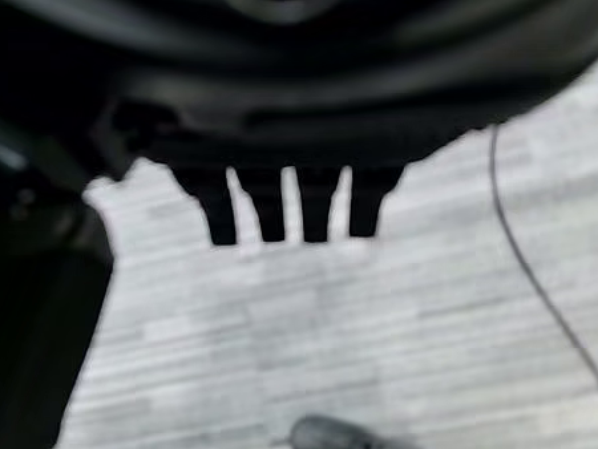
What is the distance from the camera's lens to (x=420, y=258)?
2.073 feet

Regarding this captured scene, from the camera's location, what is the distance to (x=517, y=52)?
0.186 feet

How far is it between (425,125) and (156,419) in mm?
697

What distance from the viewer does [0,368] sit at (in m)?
0.073

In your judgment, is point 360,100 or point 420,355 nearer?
point 360,100

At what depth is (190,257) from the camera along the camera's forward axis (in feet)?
2.245

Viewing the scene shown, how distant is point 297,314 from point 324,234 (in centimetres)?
48.3

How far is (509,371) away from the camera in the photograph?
56.9 cm

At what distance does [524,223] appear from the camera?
0.625 metres

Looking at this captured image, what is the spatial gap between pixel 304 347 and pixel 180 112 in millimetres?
592

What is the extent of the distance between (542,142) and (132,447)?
82.6cm

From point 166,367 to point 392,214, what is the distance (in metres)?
0.446

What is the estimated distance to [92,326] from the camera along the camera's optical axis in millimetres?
92

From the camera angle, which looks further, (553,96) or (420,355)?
(420,355)

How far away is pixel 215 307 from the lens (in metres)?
0.656

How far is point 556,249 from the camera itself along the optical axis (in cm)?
60.3

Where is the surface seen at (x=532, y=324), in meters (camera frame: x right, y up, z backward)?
(0.345, -0.149, -0.580)

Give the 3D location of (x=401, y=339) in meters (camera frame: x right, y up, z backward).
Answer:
(0.159, -0.178, -0.605)

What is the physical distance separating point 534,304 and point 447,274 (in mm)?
131

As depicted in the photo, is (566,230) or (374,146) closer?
(374,146)

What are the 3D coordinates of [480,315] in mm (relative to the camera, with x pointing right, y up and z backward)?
(276, -139, -599)
